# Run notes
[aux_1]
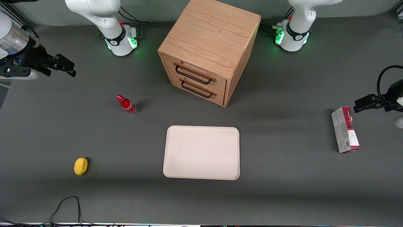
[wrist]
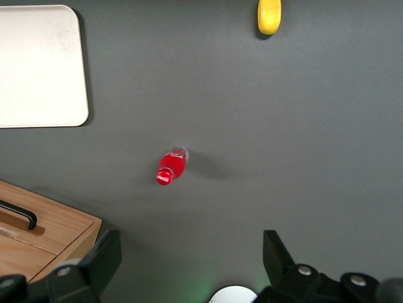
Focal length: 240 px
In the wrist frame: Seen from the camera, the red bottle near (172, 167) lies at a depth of 47.7 cm.
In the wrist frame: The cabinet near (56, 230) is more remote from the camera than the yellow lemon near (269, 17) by 7.3 cm.
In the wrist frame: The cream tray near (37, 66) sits 57.0 cm from the camera.
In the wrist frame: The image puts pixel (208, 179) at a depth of 61.8 cm.
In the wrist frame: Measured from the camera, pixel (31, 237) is 50.2 cm away.
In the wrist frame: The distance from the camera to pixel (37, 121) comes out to 59.4 cm.
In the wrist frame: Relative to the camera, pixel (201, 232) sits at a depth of 64.6 cm.
